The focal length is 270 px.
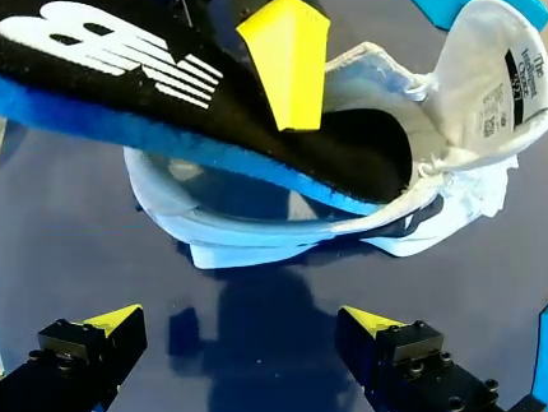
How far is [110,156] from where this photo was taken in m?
0.210

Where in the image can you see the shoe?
[481,64]

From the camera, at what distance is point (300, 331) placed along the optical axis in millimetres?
180

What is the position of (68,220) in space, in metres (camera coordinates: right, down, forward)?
(-0.188, 0.012, 0.193)

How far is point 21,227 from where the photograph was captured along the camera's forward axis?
0.616 feet

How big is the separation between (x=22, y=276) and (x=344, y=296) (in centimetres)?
30.8

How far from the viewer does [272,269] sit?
0.625ft

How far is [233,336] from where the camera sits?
17.7 cm

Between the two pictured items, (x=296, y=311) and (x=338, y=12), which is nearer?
(x=296, y=311)

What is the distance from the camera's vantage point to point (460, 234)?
0.202 meters

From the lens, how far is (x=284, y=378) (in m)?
0.170

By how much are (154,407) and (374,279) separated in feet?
0.672

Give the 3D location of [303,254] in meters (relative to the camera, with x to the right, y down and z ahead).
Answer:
(0.022, 0.035, 0.194)

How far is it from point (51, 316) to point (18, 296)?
0.058 m

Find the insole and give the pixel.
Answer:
(110, 51)

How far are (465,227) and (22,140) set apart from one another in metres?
0.499

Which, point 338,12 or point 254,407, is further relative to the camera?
point 338,12

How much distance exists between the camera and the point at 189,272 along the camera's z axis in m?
0.188

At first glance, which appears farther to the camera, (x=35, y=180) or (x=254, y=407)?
(x=35, y=180)
